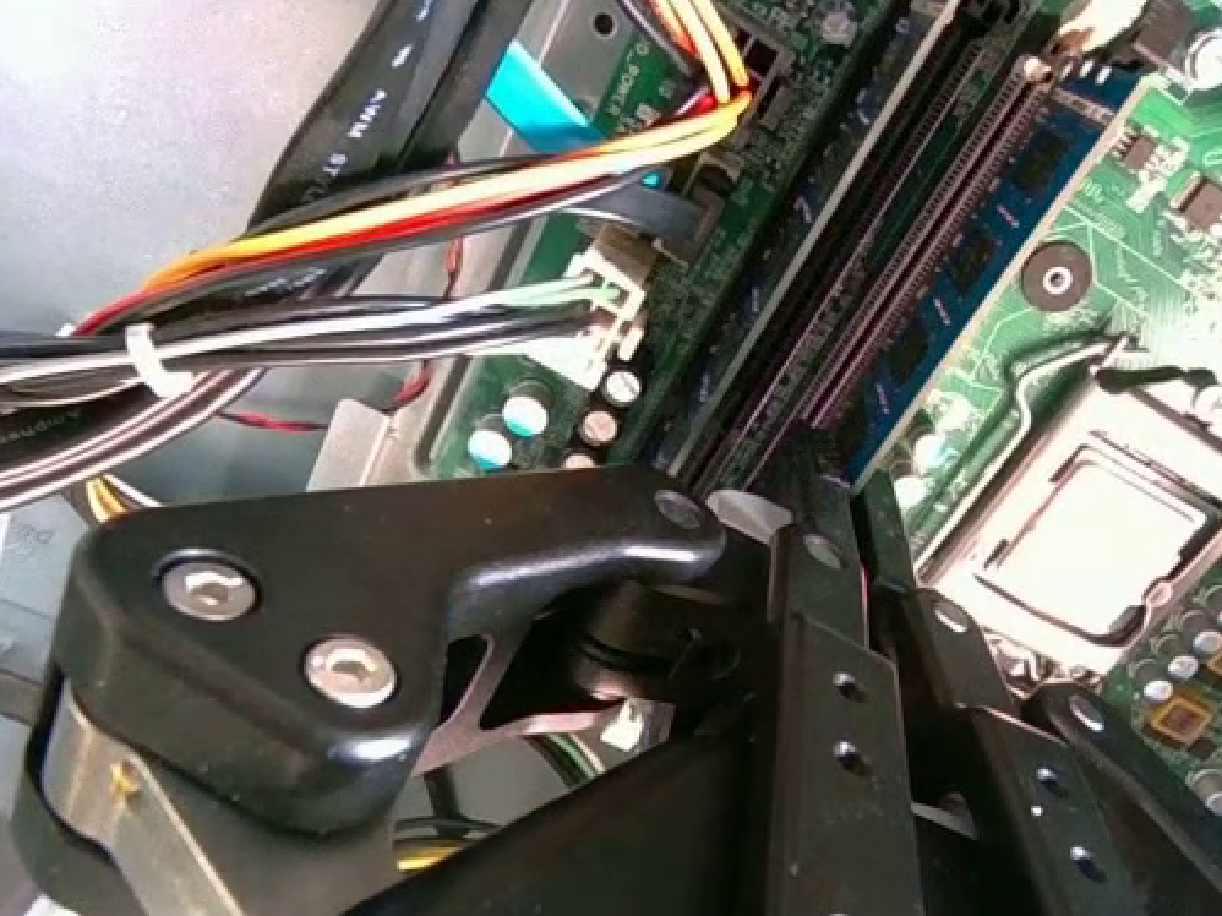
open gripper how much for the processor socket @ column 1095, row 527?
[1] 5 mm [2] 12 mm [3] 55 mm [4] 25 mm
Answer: 3
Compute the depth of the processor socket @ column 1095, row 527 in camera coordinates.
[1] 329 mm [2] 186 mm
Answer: 2
